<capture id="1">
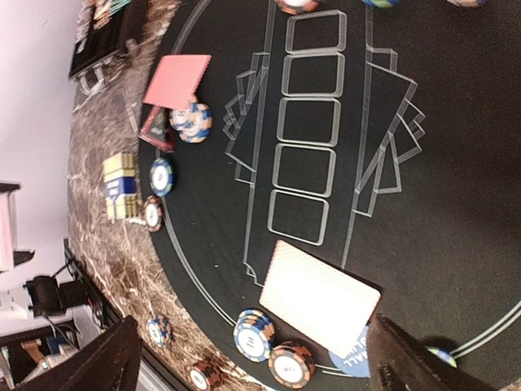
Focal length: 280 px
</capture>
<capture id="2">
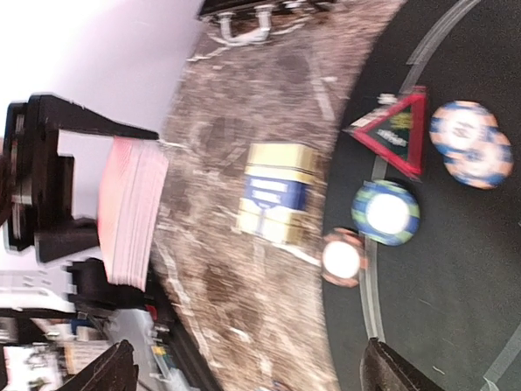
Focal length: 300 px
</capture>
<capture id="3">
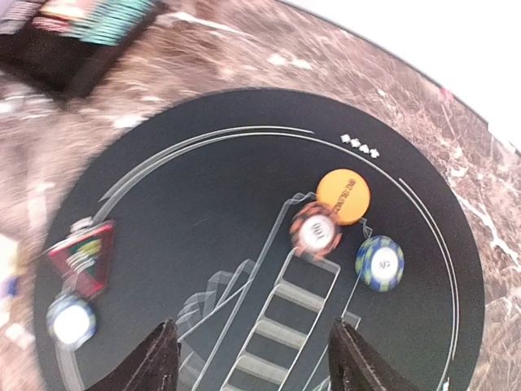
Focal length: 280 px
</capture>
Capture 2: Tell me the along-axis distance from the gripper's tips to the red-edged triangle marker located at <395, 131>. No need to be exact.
Looks like 0.14 m.

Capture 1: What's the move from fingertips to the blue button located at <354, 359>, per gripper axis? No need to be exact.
0.07 m to the right, 0.10 m down and 0.04 m forward to reach the blue button located at <354, 359>.

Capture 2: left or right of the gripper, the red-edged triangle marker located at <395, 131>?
Easy: right.

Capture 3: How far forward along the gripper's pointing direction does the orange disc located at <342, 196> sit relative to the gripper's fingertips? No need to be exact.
Roughly 0.16 m ahead of the tips.

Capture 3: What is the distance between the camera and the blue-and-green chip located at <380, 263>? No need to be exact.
Looks like 0.21 m.

